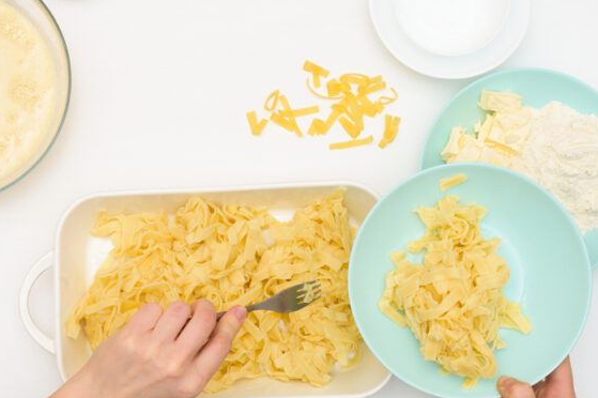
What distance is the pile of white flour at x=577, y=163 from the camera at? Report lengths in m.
0.846 meters.
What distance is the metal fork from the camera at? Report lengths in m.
0.829 meters.
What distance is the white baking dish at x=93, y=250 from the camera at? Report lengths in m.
0.910 meters.
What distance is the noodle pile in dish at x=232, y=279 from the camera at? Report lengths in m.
0.872 meters.
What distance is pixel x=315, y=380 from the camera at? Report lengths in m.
0.854 meters.
